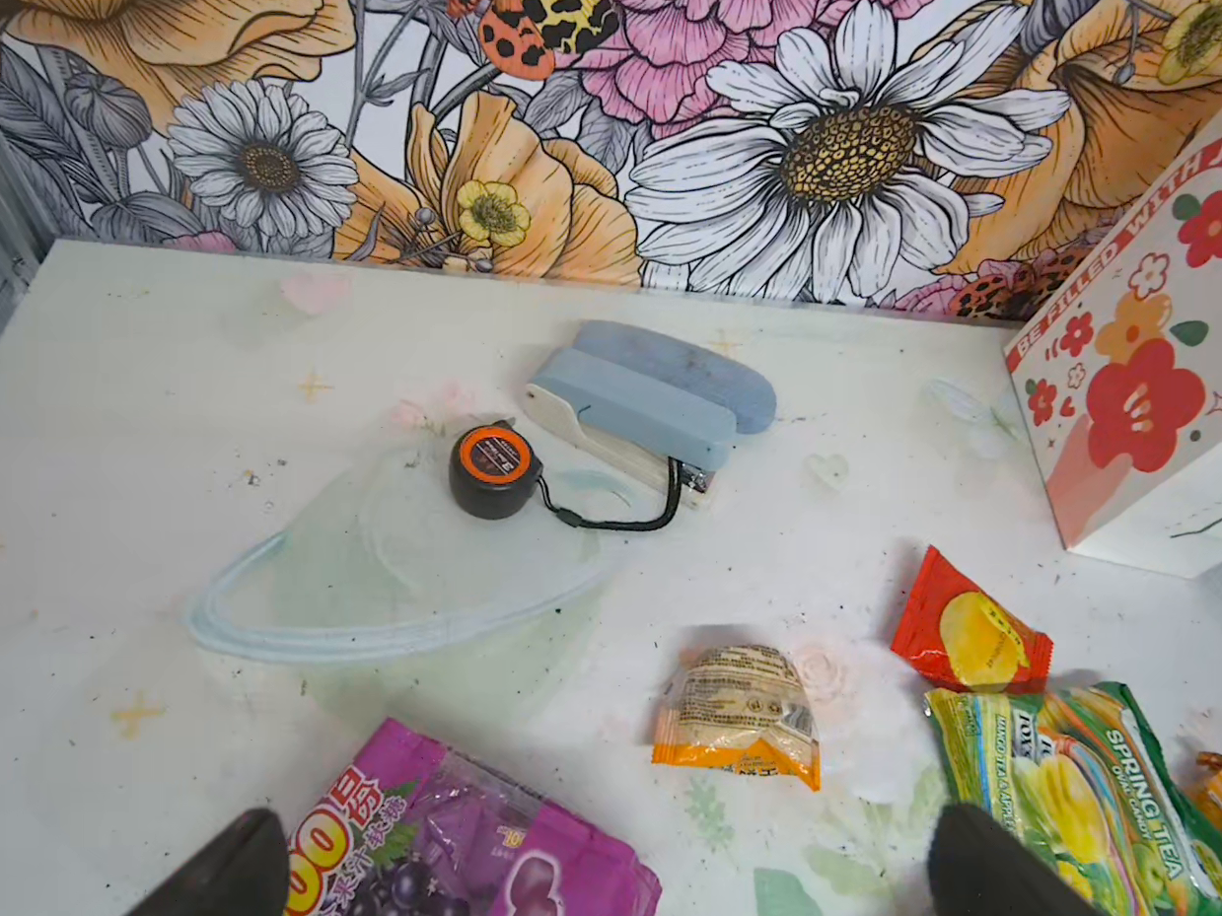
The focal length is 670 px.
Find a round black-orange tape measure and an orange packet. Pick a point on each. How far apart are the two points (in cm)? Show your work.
Round black-orange tape measure: at (490, 464), depth ≈ 41.9 cm
Orange packet: at (964, 642), depth ≈ 42.4 cm
Difference across the image ≈ 32.0 cm
Depth difference = 42.4 − 41.9 = 0.5 cm
Straight-line distance = √(difference across the image² + depth difference²) = √(32.0² + 0.5²) = 32.0 cm
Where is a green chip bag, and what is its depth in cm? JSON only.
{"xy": [1055, 756], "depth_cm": 38.7}
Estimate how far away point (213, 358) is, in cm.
46.9
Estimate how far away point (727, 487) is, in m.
0.49
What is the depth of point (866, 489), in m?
0.51
